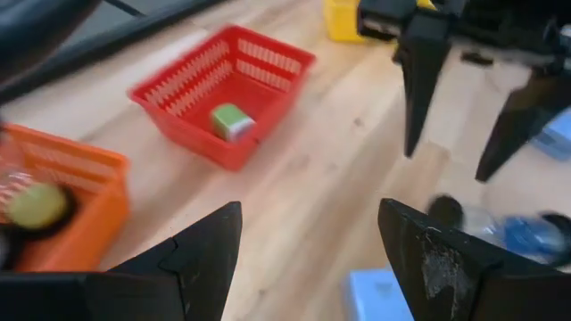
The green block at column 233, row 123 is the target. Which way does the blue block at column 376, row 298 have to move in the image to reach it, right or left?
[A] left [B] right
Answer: [A] left
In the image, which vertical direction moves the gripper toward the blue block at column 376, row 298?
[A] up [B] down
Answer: [B] down
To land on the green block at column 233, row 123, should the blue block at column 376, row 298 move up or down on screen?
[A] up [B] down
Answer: [A] up
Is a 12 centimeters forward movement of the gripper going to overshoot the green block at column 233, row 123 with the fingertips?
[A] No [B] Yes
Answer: [A] No
